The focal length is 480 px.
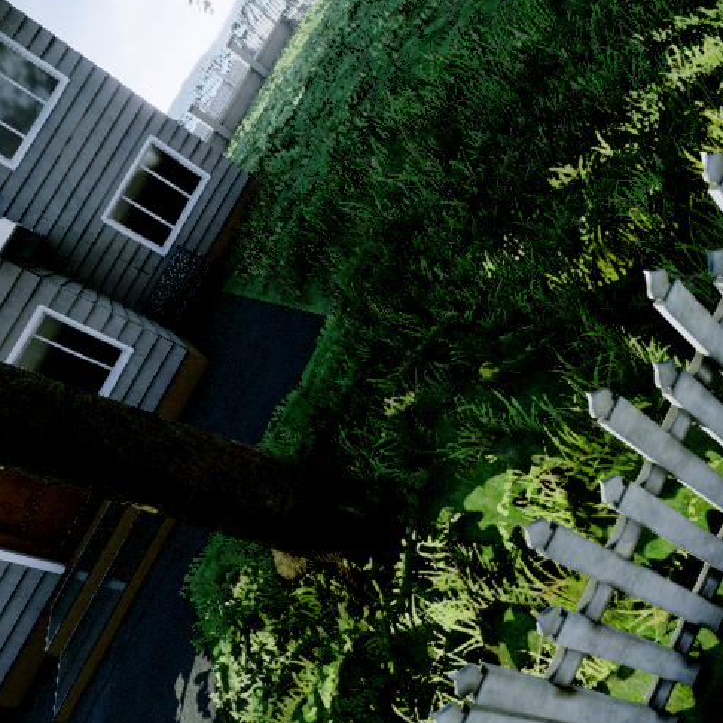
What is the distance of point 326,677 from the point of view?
2.99 metres

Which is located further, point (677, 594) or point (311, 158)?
point (311, 158)

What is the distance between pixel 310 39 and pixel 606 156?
47.5ft

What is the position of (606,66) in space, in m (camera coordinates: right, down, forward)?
(1.74, -2.12, 3.47)

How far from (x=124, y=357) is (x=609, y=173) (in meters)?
6.49

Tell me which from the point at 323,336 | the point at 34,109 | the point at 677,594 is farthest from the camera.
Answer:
the point at 34,109

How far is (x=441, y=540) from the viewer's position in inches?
104

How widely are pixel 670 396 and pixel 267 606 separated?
3255 mm

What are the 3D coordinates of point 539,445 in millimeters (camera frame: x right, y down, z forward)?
(925, 434, 2642)

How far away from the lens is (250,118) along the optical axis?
59.3ft

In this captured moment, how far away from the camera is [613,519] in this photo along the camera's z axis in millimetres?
2246

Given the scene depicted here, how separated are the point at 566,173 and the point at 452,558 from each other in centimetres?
254

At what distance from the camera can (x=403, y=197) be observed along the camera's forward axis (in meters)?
4.78

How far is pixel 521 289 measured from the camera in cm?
315

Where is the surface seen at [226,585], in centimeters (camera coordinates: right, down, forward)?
(-119, 194, 418)

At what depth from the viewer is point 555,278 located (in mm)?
2826

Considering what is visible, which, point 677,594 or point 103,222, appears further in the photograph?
point 103,222

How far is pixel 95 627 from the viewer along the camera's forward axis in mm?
5778

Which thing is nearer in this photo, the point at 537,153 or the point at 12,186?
the point at 537,153

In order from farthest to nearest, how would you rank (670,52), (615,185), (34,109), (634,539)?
(34,109), (670,52), (615,185), (634,539)

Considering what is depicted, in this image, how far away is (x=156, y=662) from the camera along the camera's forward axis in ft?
14.9

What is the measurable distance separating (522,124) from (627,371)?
230 centimetres

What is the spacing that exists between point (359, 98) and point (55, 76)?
571 cm
